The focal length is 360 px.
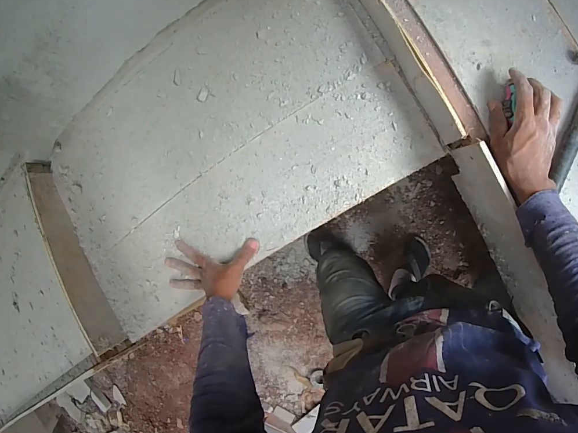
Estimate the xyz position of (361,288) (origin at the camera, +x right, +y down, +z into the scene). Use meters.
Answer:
(0.148, 0.151, 0.723)

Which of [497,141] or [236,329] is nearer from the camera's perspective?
[497,141]

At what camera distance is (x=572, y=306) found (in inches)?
11.67

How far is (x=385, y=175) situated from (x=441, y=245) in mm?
834

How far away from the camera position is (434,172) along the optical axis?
4.083ft

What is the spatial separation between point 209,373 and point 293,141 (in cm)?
39.8

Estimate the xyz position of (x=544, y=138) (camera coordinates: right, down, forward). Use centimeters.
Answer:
(32.1, -10.5, 36.2)

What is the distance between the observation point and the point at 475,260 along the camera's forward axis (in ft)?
4.063

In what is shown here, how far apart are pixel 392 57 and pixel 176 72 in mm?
423

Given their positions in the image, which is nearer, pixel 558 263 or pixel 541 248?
pixel 558 263

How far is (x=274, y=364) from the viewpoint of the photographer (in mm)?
1497

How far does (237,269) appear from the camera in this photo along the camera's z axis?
60.5cm

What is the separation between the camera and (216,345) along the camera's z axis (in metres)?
0.480

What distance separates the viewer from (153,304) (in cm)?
71.6

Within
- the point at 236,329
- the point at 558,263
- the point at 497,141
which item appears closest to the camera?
the point at 558,263

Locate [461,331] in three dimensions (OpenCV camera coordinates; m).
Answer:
(0.210, 0.147, 0.390)

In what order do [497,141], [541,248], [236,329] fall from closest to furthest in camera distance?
[541,248], [497,141], [236,329]

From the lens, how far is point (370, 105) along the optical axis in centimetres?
57.6

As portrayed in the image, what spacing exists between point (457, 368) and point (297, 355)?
1247 millimetres

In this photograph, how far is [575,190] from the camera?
16.06 inches

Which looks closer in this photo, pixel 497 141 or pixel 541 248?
pixel 541 248

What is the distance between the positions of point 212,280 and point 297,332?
96.7 centimetres

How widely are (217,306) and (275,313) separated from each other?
3.165 feet
